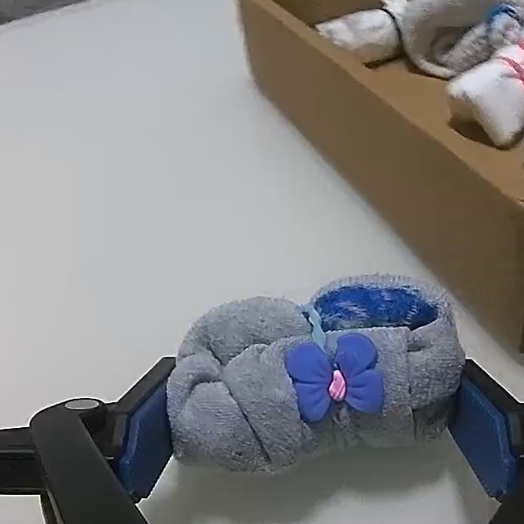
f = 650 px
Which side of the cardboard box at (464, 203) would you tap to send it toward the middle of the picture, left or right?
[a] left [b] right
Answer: [b] right
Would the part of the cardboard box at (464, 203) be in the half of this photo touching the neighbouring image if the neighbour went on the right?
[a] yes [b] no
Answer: [a] yes
